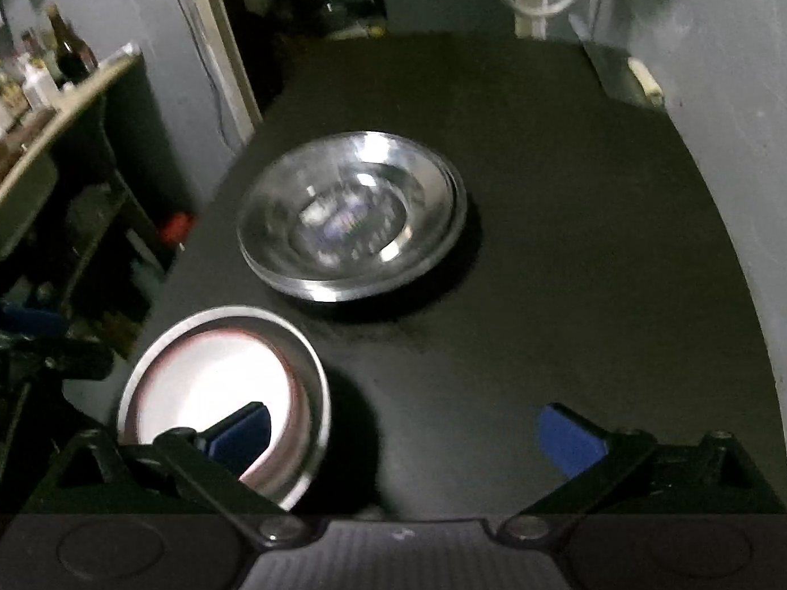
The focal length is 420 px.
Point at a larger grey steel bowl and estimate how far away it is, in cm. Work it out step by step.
Location: (357, 214)
Opposite edges: (239, 241), (464, 189)
Span in the image = sqrt((464 - 239)^2 + (241 - 189)^2) = 231 px
Physical span: about 16.5 cm
Depth = focal length * physical span / span in the image = 420 * 16.5 / 231 = 30.0 cm
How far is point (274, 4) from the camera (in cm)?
142.5
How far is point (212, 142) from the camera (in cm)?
105.5
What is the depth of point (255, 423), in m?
0.12
